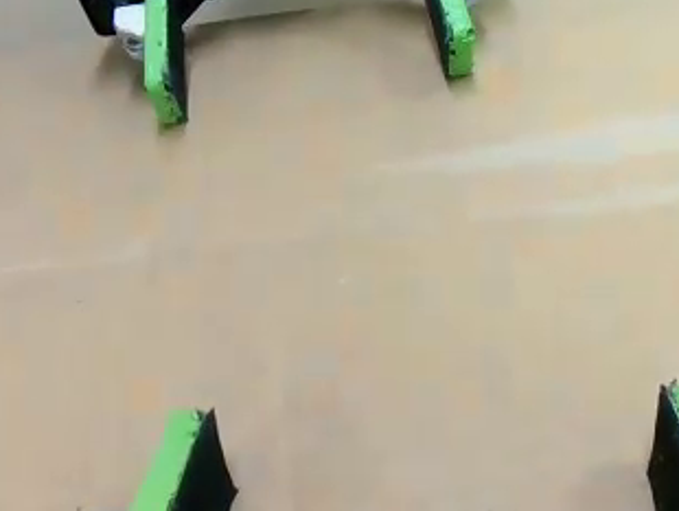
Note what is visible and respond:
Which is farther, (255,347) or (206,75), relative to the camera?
(206,75)

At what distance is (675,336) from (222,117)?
0.488 ft

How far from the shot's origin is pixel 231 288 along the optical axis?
0.607ft

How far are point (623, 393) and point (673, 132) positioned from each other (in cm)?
8.7

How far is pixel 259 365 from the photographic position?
16.8 cm

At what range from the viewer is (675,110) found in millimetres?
209

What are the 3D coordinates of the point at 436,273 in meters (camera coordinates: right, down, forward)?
(0.022, 0.004, 0.180)

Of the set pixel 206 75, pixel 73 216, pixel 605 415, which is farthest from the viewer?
pixel 206 75

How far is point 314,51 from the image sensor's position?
0.880 ft

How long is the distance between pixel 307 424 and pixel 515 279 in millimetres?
57

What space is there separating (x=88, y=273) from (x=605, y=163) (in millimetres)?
135

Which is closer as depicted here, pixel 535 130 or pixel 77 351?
pixel 77 351

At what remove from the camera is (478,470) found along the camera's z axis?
14.4cm

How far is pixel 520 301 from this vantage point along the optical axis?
0.171 m

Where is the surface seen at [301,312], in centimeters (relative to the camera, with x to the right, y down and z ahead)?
(-0.9, 1.3, 17.7)

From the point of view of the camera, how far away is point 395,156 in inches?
8.29

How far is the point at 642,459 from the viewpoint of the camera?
0.139 m

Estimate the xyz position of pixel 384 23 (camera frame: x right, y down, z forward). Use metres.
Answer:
(0.016, -0.083, 0.275)

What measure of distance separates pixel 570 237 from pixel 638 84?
0.225 feet

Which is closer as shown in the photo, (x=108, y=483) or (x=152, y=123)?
(x=108, y=483)

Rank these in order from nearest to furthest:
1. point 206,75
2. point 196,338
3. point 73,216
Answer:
1. point 196,338
2. point 73,216
3. point 206,75

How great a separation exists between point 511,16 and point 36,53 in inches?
7.30

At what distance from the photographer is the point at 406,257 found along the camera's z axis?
7.29 inches
